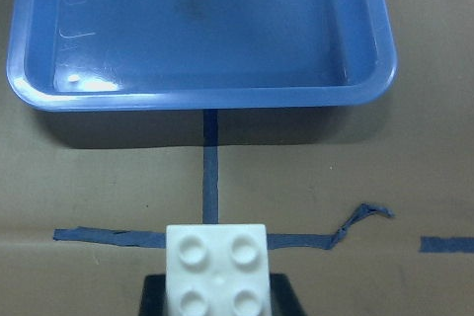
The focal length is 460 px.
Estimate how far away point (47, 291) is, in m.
0.284
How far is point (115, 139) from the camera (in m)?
0.321
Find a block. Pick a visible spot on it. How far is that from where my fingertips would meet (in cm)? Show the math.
Where the fingertips would meet: at (216, 306), depth ≈ 16.0 cm
Block: at (217, 269), depth ≈ 14.7 cm
Forward = object depth - fingertip depth = 14.7 - 16.0 = -1.3 cm
Right of the fingertips ≈ -0.1 cm
Down from the fingertips ≈ -1.7 cm
Straight-line distance = √(forward² + right² + down²) = √((-1.3)² + (-0.1)² + (-1.7)²) = 2.1 cm
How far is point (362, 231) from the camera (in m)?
0.295
